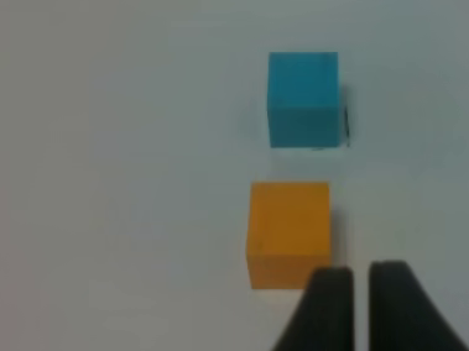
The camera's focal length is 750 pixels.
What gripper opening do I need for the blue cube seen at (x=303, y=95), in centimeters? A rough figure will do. 4 cm
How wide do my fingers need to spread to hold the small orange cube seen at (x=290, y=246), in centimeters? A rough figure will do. 4 cm
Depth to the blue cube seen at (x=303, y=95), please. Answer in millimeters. 419 mm
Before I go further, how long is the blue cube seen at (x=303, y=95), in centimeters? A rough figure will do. 5 cm
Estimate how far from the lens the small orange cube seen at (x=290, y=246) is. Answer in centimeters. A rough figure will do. 36 cm
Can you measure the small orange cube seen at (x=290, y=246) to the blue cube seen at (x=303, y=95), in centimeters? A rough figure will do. 9 cm
